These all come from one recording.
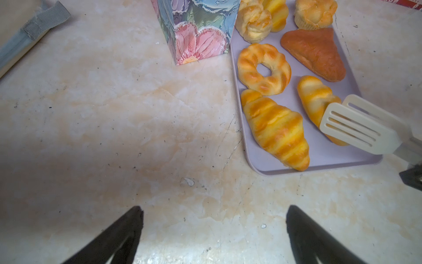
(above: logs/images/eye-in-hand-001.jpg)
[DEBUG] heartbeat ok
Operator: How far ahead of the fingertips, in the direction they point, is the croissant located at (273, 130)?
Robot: Still 13.3 centimetres.
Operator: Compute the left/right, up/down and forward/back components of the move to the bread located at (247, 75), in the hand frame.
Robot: 6.1 centimetres right, 5.1 centimetres up and 21.5 centimetres forward in the hand's frame.
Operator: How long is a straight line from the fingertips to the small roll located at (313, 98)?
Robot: Around 25.5 centimetres, I'd say.
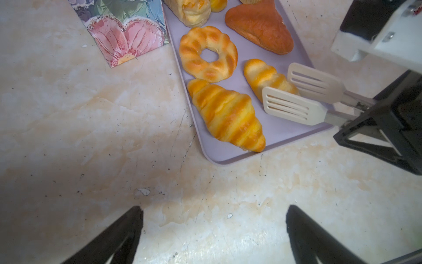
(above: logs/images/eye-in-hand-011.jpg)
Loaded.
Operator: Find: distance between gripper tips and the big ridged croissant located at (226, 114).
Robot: Estimated at 13.4 centimetres.
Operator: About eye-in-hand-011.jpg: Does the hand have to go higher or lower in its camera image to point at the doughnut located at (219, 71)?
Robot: Looks like up.
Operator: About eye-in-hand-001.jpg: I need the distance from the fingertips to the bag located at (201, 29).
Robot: It's 24.8 centimetres.
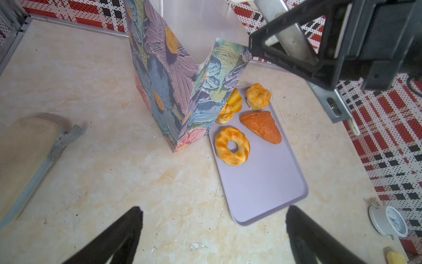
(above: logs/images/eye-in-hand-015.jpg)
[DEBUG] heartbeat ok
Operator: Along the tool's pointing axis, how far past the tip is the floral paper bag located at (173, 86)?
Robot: Roughly 15.5 centimetres ahead of the tips.
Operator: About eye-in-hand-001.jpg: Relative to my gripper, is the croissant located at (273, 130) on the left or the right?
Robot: Easy: right.
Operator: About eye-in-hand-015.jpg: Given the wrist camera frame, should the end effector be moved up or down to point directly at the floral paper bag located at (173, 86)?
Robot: Up, as the camera sees it.
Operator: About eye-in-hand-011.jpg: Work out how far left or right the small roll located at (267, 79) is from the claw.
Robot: Looks like 9.4 centimetres right.
